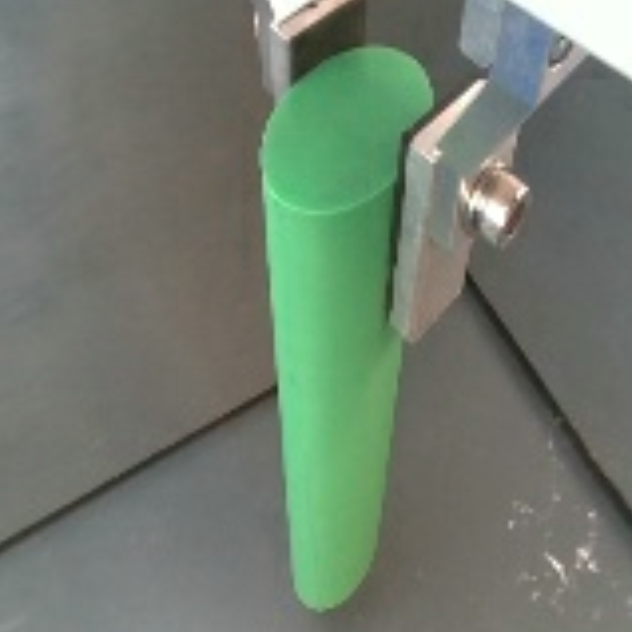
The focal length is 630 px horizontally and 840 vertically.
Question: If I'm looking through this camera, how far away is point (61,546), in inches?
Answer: It's about 12in away.

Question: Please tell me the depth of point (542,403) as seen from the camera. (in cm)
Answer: About 33cm from the camera.

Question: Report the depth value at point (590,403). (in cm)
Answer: It's roughly 31cm from the lens.

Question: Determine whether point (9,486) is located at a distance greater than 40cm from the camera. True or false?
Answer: False

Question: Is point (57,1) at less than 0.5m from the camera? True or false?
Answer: True

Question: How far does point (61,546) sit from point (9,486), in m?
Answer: My estimate is 0.03m.

